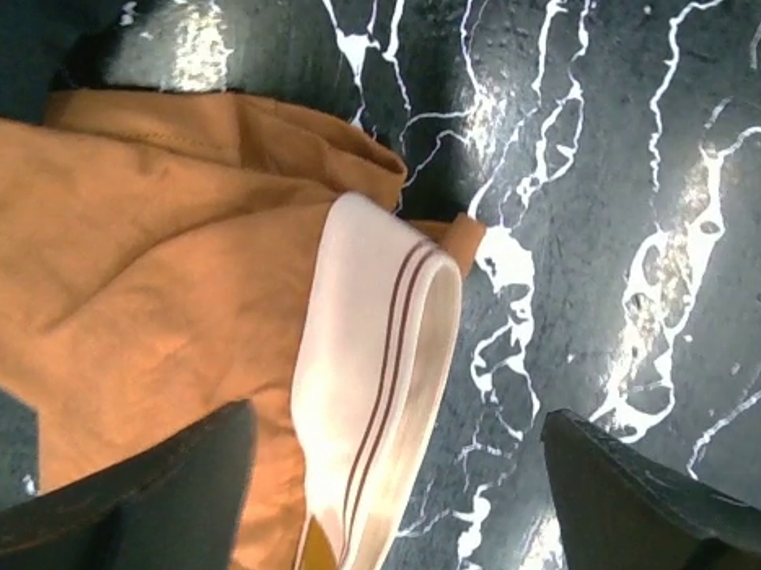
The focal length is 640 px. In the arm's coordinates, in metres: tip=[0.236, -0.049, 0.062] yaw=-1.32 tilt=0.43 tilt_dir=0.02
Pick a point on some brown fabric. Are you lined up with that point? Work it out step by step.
Brown fabric: pixel (111, 258)
Going straight down, the gripper lands at: (395, 406)
Offset right in the picture ≈ -0.070 m
Offset up in the picture ≈ 0.029 m
Picture right, in the arm's axes = (cos(yaw), sin(yaw)) = (cos(-1.32), sin(-1.32)) = (0.248, -0.969)
Picture up, in the arm's axes = (-sin(yaw), cos(yaw)) = (0.969, 0.248)
Move = offset right · picture right + offset up · picture up = -0.070 · (0.248, -0.969) + 0.029 · (0.969, 0.248) = (0.011, 0.075) m
Target = tip + move = (0.236, -0.049) + (0.011, 0.075) = (0.247, 0.026) m
Distance to move = √(0.011² + 0.075²) = 0.076 m
Lined up (within 0.02 m)? 0.076 ≥ 0.02, so no
